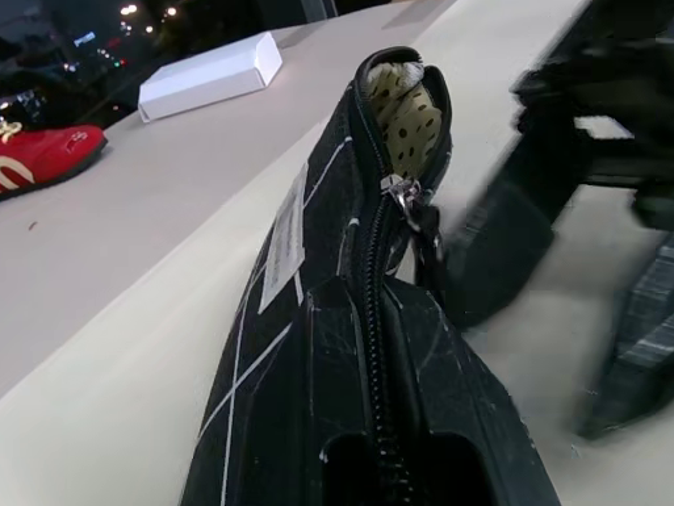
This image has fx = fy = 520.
depth check: the grid pouch near [331, 387] vs the white label near [284, 238], which is farther -> The white label.
Figure out whether the spot at pixel [206, 310] or the spot at pixel [402, 463] is nearer the camera. -> The spot at pixel [402, 463].
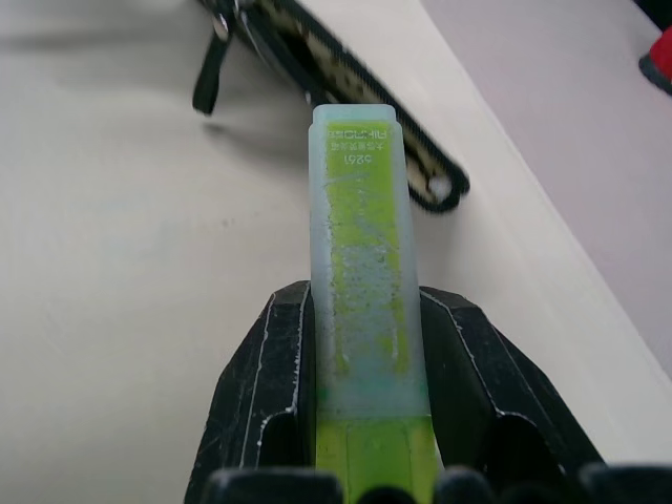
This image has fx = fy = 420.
Figure out whether the spot at pixel [542, 381] or the highlighter near [363, 242] is nearer the camera. -> The spot at pixel [542, 381].
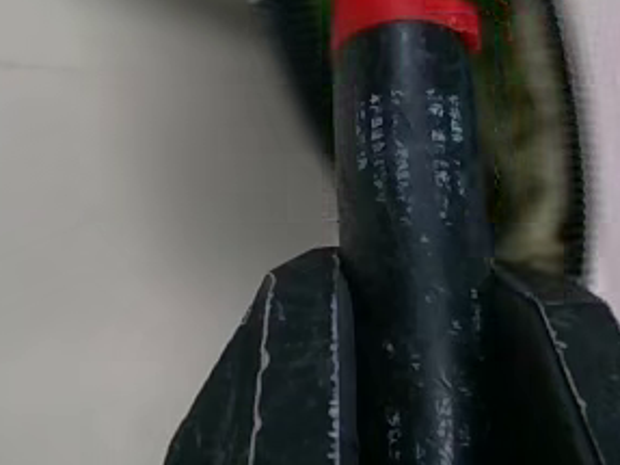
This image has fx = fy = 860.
Figure out whether the spot at pixel [554, 117] or the red marker near [396, 81] is nearer the camera. -> The red marker near [396, 81].
